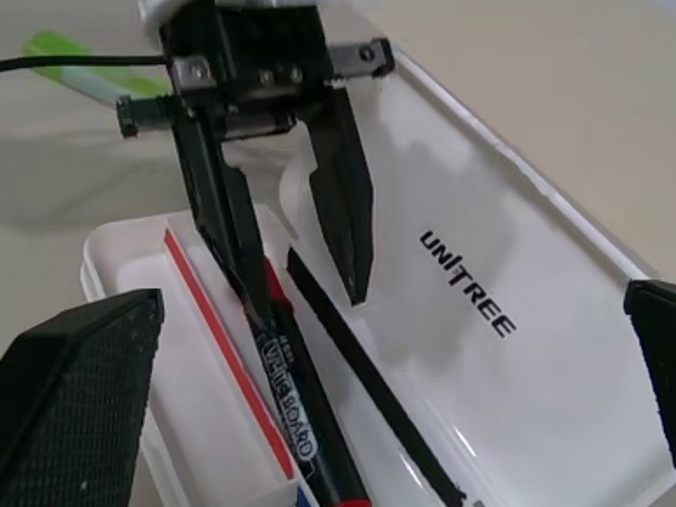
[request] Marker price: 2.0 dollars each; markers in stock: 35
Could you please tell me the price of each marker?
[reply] Each marker costs 2.0 dollars.
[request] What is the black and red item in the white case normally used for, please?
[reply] Writing on whiteboards
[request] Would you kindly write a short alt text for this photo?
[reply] A black robotic gripper reaches into an open white case beside a whiteboard marker.
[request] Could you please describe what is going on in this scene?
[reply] A black two-fingered robotic gripper reaches down into an open white case, with one finger close to a black and red marker. The case has printed lettering on one side and sits on a pale surface, where a bright green object is also lying. Dark, blocky parts are visible at the left and right edges of the view.
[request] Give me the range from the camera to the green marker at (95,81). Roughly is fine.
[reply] about 0.39 m
